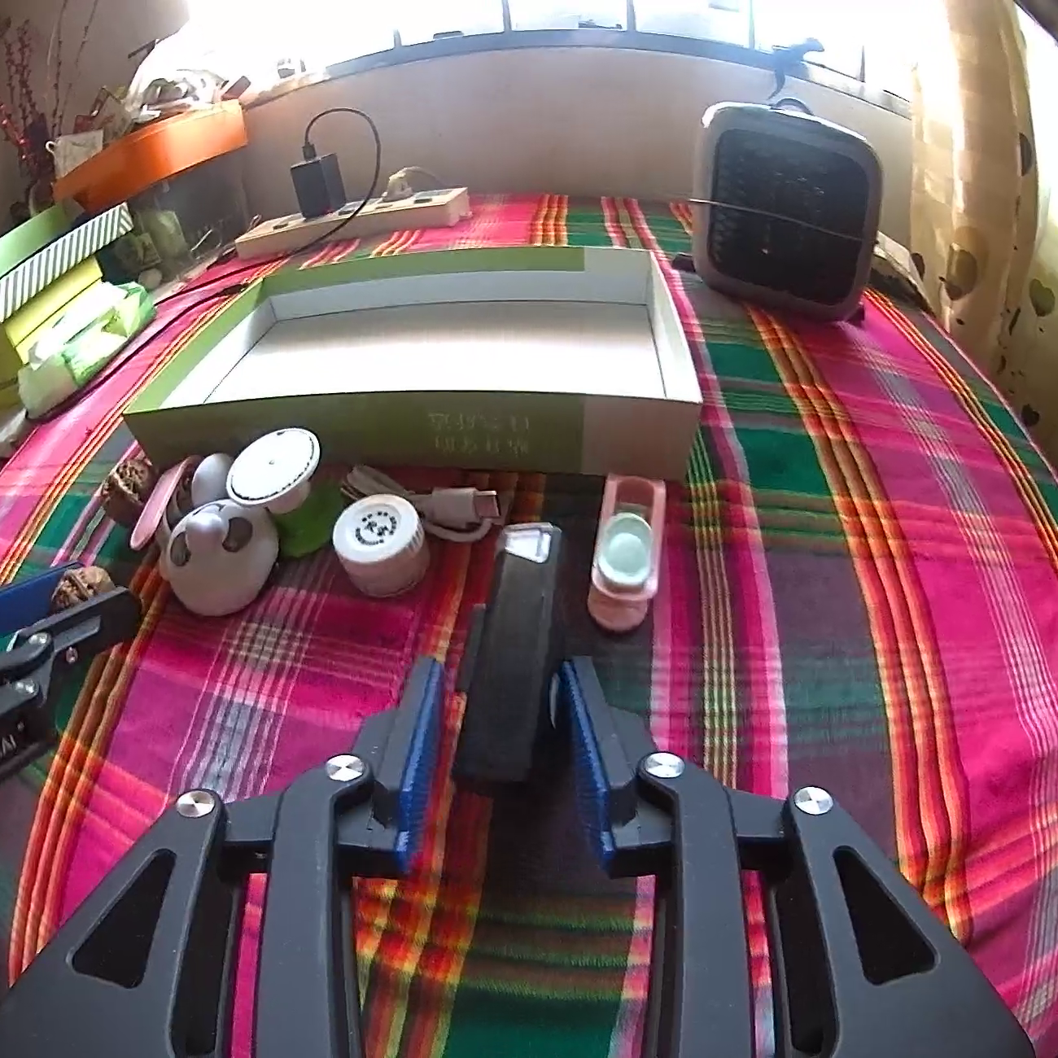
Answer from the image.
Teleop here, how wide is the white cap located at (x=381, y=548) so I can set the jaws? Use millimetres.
25 millimetres.
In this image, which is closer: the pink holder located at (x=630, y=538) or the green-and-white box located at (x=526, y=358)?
The pink holder.
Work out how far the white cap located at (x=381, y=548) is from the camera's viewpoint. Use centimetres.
14.0 centimetres.
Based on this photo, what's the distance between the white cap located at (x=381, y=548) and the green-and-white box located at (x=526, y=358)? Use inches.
5.2 inches.
